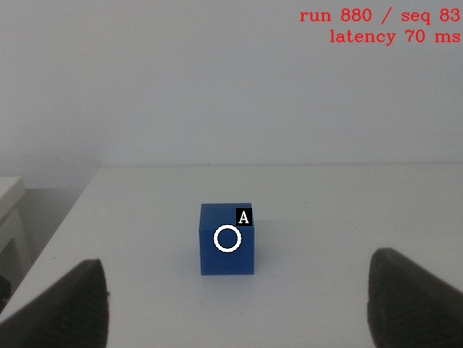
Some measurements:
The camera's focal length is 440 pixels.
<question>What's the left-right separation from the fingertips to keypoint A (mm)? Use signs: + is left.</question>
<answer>+4</answer>
